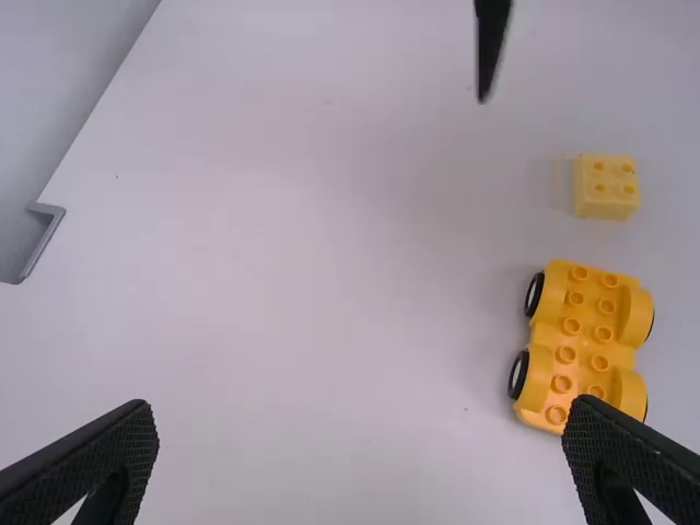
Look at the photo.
- the yellow car ahead of fingertips along the gripper's pointing direction: 0.12m.
- TCP to the yellow block along tool axis: 0.19m.
- the yellow block offset left or right of the jaws: 0.15m right.
- the yellow car lateral position vs fingertips: 0.12m right.
